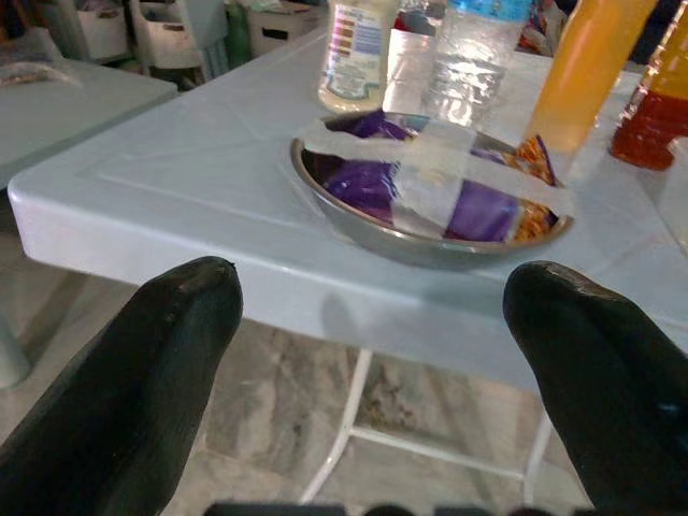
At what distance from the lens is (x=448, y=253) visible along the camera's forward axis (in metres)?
0.207

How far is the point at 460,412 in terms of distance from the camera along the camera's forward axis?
99.0 cm

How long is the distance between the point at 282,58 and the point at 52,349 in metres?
0.890

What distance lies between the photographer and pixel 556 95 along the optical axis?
388mm

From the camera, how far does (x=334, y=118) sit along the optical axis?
0.983 ft

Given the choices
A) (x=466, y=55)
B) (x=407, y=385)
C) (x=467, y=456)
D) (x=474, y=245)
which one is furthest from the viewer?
(x=407, y=385)

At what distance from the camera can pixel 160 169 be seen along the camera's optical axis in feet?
0.895

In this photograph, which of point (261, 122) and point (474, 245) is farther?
point (261, 122)

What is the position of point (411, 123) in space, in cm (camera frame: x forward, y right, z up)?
(31.5, 4.5, 9.6)

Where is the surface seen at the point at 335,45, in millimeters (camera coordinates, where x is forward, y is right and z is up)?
(363, -10, 175)

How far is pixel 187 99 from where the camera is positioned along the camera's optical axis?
1.263ft

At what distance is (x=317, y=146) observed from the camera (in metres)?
0.267

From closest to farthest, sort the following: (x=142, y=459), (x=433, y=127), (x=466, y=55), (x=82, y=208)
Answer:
(x=142, y=459) < (x=82, y=208) < (x=433, y=127) < (x=466, y=55)

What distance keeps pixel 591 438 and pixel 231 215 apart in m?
0.205

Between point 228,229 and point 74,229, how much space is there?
0.080 metres

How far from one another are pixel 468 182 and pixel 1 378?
103.7 cm

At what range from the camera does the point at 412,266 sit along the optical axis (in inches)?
8.92

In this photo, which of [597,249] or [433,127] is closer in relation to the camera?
[597,249]

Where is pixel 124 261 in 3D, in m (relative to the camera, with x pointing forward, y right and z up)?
(0.230, -0.118, -0.003)

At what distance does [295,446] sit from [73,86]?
994mm

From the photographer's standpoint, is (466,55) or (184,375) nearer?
(184,375)

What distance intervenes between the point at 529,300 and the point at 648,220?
295mm

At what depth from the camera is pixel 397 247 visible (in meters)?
0.212
